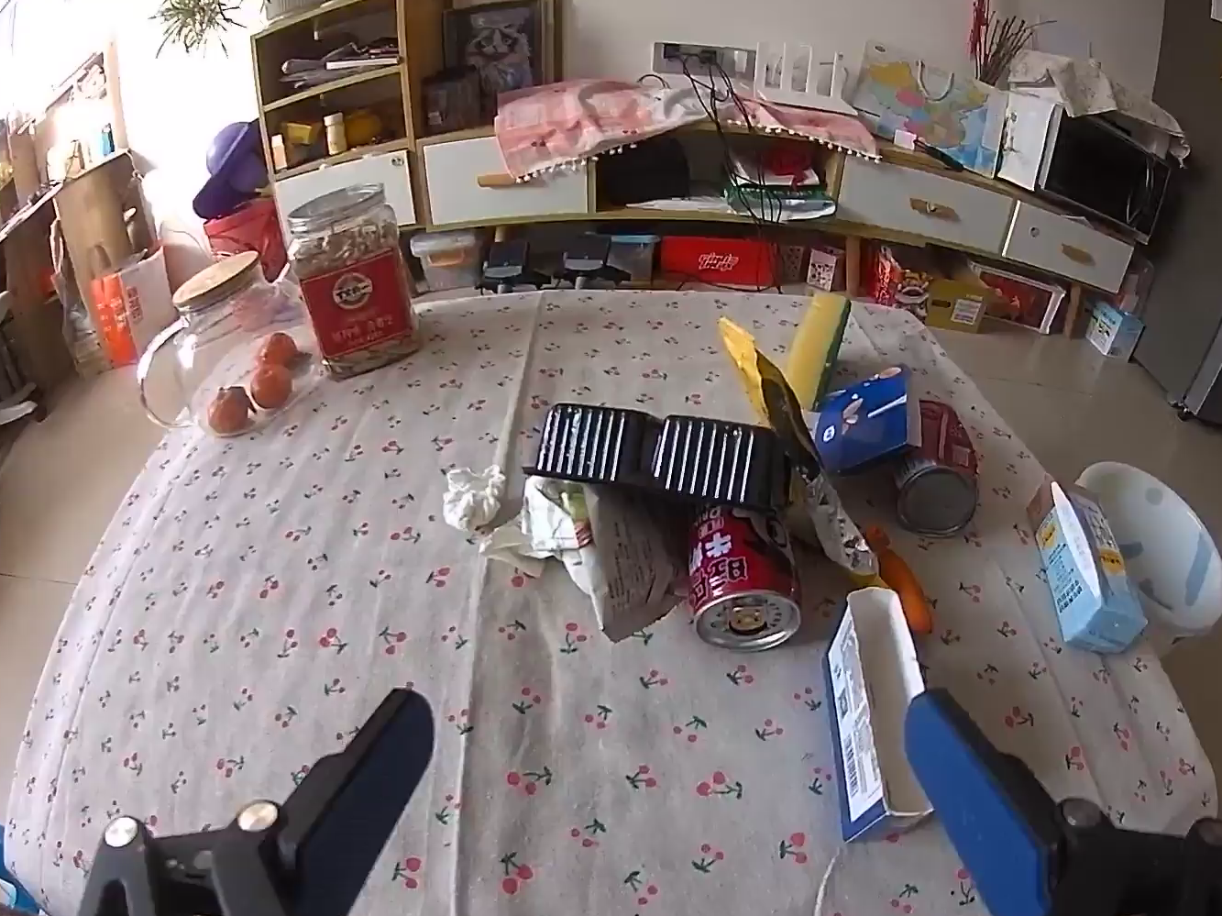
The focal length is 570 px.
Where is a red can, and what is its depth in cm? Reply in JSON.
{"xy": [743, 574], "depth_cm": 23.6}
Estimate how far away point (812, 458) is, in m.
0.28
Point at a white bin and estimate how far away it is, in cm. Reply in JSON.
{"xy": [1140, 500], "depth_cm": 41.1}
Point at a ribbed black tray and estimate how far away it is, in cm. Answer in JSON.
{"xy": [606, 446], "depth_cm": 23.2}
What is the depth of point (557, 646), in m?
0.26
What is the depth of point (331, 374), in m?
0.40
